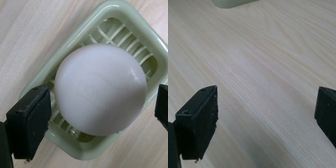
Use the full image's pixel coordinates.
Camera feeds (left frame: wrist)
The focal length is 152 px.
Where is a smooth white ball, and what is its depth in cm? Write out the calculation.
Location: (101, 87)
Edges: (54, 89), (146, 89)
Size in pixels = 146 - 54 = 92 px
Real size ~ 5.7 cm
Distance = focal length * real size / size in pixels = 152 * 5.7 / 92 = 9.4 cm
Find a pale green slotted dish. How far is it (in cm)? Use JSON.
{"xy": [159, 52], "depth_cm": 13.0}
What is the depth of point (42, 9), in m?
0.138
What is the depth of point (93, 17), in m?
0.119
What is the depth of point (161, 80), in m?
0.129
